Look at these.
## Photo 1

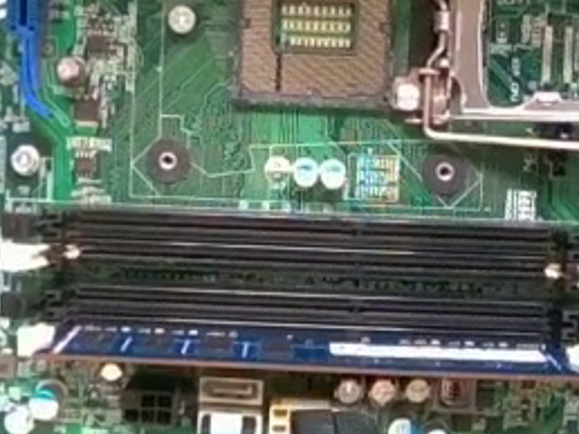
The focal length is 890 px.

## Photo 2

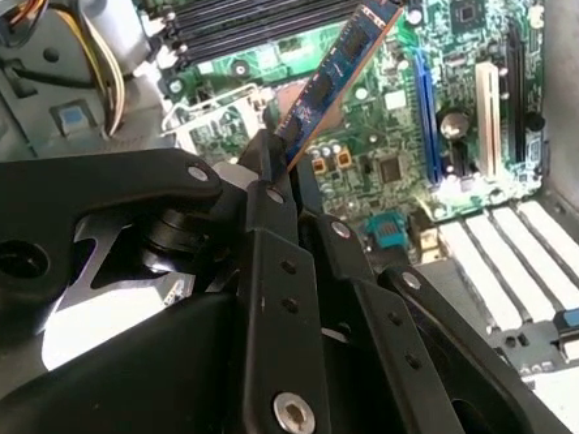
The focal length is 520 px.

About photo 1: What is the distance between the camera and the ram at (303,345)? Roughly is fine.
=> Maybe 23 cm.
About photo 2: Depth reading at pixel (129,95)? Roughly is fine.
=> 33 cm, roughly.
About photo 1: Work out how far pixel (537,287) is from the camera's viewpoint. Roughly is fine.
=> 24 cm, roughly.
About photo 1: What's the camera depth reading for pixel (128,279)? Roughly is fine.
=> Roughly 24 cm.
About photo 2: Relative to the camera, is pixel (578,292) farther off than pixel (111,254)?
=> Yes
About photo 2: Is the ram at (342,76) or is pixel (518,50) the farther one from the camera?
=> Probably pixel (518,50).
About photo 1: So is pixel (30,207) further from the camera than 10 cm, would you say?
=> Yes
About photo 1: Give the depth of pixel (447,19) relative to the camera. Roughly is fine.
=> About 23 cm from the camera.
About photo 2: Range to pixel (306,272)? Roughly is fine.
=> Roughly 9 cm from the viewpoint.
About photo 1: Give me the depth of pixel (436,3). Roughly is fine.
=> 23 cm.
